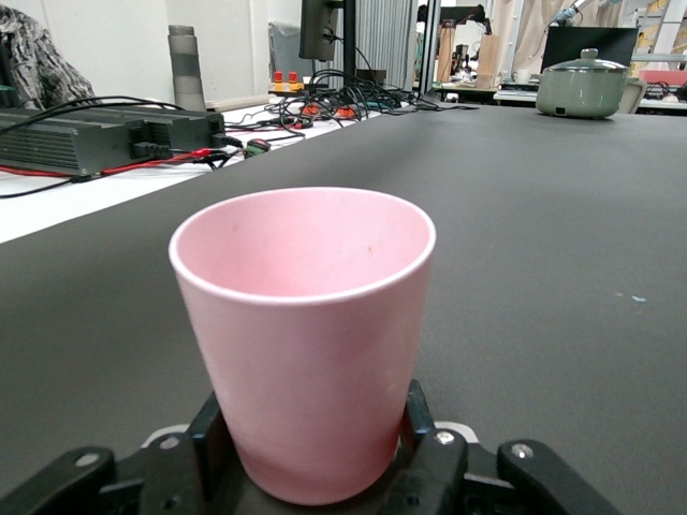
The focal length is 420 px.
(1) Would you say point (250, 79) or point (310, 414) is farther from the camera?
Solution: point (250, 79)
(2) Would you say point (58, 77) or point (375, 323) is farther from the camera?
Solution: point (58, 77)
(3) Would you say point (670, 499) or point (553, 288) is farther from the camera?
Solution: point (553, 288)
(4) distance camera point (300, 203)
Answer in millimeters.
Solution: 143
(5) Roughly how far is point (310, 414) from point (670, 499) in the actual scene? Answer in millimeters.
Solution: 126
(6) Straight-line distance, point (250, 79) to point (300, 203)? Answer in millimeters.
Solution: 2655
